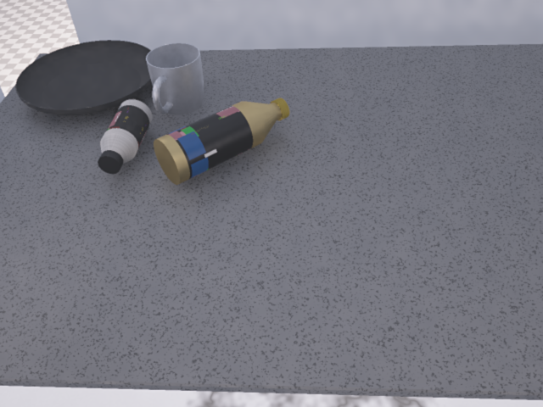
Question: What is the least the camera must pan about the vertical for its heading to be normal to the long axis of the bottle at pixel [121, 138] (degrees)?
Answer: Approx. 84 degrees.

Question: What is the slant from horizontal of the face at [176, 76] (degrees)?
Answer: Approx. 89 degrees.

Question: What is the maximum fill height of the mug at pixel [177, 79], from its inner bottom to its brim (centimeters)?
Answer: Approx. 7.9 cm.

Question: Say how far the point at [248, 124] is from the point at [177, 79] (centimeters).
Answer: Approx. 15.0 cm.

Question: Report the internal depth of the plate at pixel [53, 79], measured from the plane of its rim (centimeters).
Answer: Approx. 2.6 cm.

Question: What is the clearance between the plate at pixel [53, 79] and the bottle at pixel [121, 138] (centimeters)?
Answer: Approx. 3.0 cm.

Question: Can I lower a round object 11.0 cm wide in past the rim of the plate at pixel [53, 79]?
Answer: Yes.

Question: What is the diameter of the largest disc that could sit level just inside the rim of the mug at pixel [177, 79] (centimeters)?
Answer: Approx. 7.8 cm.

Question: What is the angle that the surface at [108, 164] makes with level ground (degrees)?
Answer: Approx. 90 degrees.

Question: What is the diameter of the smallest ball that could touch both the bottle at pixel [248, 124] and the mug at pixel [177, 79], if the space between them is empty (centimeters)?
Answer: Approx. 8.2 cm.

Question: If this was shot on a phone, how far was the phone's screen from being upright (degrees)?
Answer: Approx. 43 degrees.

